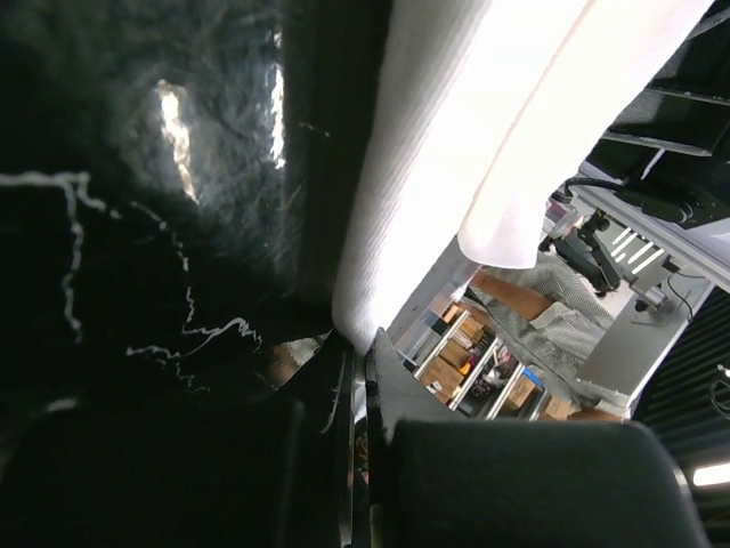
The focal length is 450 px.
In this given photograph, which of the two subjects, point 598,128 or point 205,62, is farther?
point 598,128

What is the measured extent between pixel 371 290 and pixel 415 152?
37 millimetres

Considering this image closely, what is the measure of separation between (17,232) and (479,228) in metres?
0.153

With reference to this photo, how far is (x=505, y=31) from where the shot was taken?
0.293 ft

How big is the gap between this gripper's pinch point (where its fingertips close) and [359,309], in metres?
0.048

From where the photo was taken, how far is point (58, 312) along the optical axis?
0.136ft

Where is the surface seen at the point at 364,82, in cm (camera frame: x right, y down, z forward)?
(0.0, -2.7, 6.1)

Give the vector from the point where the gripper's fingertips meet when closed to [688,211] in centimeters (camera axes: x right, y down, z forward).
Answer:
(26.8, -7.4, 21.5)

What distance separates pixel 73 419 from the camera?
34mm

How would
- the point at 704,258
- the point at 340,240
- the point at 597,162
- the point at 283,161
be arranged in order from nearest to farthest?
the point at 283,161, the point at 340,240, the point at 597,162, the point at 704,258

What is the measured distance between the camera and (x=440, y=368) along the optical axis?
12.495 ft

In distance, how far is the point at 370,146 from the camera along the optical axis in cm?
7.2

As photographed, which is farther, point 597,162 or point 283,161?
point 597,162

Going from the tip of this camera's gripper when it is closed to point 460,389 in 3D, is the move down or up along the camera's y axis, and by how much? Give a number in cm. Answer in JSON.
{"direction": "down", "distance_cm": 91.1}

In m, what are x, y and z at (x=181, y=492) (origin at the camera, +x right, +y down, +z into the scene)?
(-0.013, 0.015, 0.030)

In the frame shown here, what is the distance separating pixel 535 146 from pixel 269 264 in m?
0.113

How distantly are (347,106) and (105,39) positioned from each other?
3.6cm

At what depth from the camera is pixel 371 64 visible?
0.060 m

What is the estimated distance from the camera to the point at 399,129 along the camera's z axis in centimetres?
6.6

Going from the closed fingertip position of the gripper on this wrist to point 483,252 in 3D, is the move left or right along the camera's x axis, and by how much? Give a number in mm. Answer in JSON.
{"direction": "right", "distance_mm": 48}

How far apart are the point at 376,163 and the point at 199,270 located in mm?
33

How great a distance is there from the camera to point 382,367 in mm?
103

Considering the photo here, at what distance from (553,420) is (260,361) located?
0.080 meters

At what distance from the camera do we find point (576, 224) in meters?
1.373

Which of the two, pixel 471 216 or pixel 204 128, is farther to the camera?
pixel 471 216

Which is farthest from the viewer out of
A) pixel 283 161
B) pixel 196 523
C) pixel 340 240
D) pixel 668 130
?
pixel 668 130

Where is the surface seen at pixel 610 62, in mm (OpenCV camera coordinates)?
(73, -65, 132)
